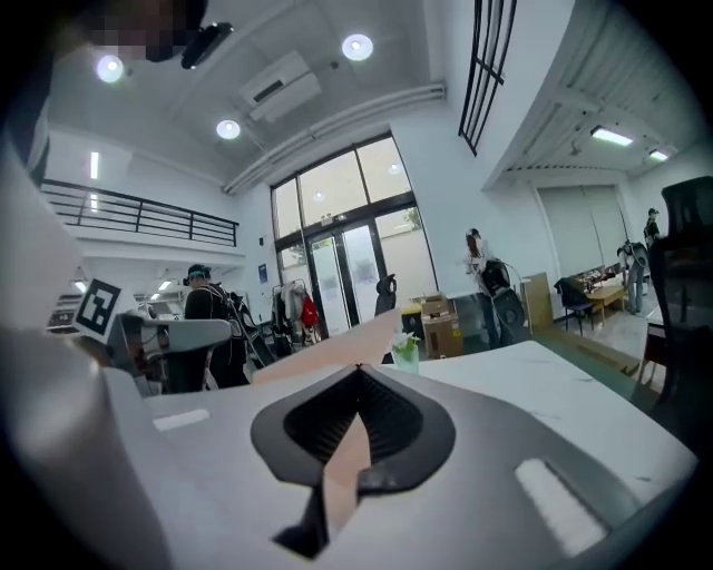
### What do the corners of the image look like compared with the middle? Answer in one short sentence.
The corners are dark, while the middle is brightly lit.

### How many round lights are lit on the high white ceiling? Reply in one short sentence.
There are three round lights lit on the high ceiling.

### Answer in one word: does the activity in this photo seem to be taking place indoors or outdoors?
Indoors

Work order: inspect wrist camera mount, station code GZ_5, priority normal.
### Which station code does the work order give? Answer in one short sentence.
The work order gives the station code GZ_5.

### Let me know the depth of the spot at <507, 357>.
It's 0.39 m away.

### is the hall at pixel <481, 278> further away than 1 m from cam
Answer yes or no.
Yes.

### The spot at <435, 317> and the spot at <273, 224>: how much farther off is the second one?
Looks like 1.75 m.

